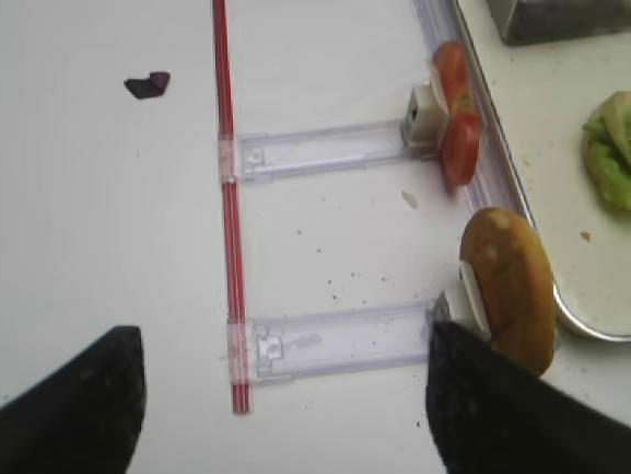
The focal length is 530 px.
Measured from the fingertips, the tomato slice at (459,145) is two hundred forty-four millimetres away.
